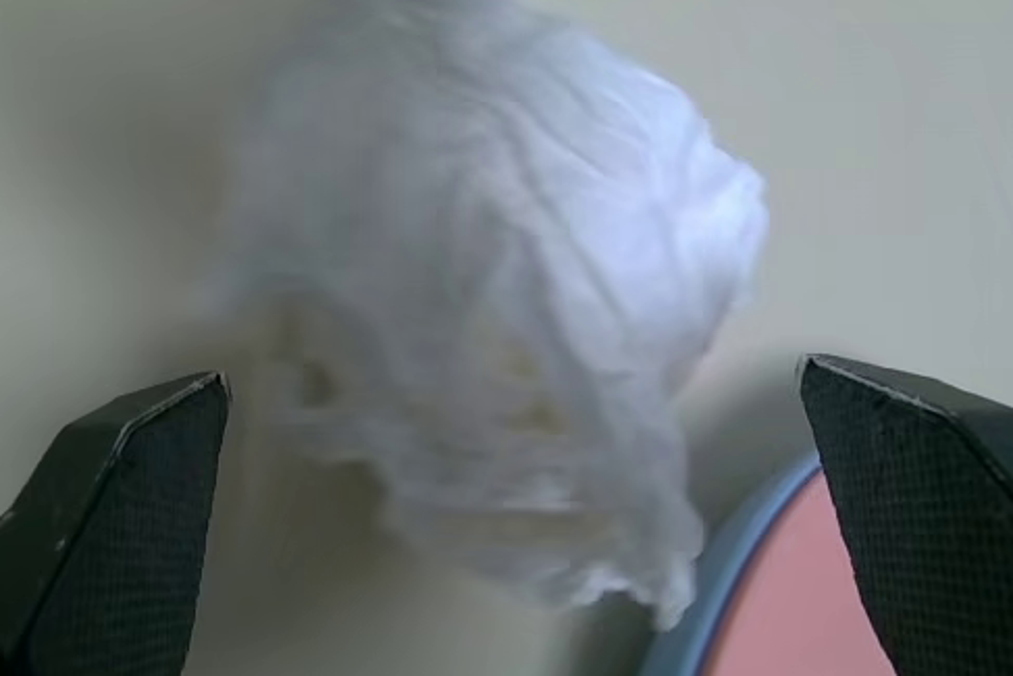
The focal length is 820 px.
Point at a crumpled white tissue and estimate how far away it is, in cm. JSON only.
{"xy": [491, 358], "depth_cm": 8.6}
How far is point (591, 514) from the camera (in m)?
0.093
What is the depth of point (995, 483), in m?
0.065
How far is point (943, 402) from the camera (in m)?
0.075
